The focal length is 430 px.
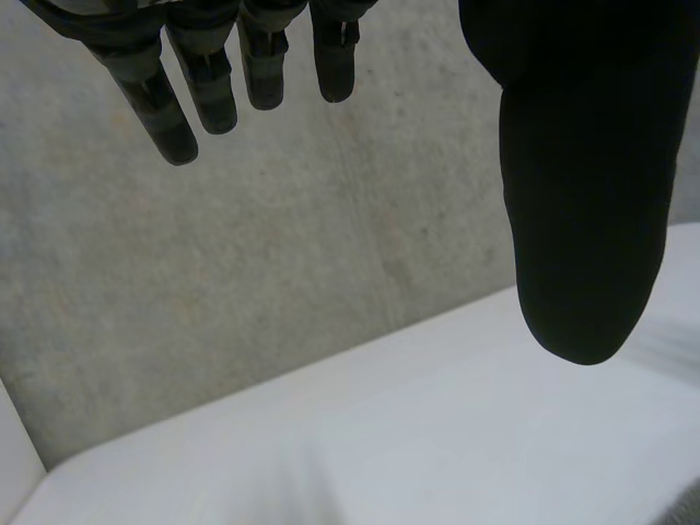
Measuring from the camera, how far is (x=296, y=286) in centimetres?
69.5

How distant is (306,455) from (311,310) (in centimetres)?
25.8

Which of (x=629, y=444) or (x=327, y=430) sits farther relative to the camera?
(x=327, y=430)

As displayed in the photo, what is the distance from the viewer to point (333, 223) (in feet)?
2.29

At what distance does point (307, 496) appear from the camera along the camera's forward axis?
0.43m

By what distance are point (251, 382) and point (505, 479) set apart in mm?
424

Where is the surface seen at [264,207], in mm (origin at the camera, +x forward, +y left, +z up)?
(667, 135, 91)

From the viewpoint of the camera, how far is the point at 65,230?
0.60m

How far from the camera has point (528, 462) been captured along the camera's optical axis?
41.5 cm

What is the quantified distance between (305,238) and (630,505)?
0.52 m

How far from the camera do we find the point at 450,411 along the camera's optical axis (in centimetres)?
51.0

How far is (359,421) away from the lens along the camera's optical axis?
0.53 meters

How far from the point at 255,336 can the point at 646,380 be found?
0.53 metres

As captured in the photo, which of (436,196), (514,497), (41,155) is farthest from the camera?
(436,196)

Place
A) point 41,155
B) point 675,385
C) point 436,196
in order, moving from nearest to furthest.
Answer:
point 675,385 → point 41,155 → point 436,196

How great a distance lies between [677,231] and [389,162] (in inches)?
23.95

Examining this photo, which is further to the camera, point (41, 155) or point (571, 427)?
point (41, 155)

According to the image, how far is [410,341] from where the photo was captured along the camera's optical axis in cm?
69.9

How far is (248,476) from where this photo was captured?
48.2cm

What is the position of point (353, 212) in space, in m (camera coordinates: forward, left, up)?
(0.705, -0.004, 0.088)

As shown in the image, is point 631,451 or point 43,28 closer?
point 631,451

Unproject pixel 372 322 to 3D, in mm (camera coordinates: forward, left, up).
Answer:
(737, -37, -96)

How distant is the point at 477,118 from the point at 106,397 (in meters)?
0.75
